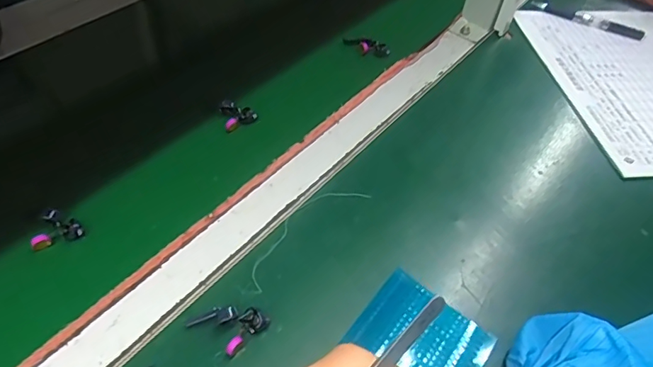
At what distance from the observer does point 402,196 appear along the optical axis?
41.7cm

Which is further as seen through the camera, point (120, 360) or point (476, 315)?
point (476, 315)

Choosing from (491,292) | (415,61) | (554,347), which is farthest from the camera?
(415,61)

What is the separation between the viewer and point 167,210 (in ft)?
1.72

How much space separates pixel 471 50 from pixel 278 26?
2.425ft

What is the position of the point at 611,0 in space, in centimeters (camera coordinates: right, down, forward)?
(39.4, -25.3, 68.1)

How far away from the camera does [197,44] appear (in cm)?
135.2

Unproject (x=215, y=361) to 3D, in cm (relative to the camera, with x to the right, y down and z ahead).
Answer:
(-7.1, 11.4, 31.7)

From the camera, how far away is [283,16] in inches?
46.89

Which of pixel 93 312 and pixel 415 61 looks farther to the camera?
pixel 415 61

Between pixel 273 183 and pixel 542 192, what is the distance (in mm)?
239

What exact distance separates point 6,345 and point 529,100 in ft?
1.75

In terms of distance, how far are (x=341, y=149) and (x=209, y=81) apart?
3.389ft

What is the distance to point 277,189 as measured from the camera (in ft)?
1.35

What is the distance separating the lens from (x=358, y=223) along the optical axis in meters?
0.40

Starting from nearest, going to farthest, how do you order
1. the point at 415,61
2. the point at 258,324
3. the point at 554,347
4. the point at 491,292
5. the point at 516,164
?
1. the point at 554,347
2. the point at 258,324
3. the point at 491,292
4. the point at 516,164
5. the point at 415,61

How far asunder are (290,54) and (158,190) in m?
0.79

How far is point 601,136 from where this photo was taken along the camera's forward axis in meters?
0.49

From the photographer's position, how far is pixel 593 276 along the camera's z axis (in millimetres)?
390

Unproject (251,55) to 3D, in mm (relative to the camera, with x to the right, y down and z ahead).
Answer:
(-199, -338, 1301)

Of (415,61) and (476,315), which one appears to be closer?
(476,315)

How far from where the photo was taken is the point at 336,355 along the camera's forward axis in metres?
0.26

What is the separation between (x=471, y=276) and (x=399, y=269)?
0.186 feet
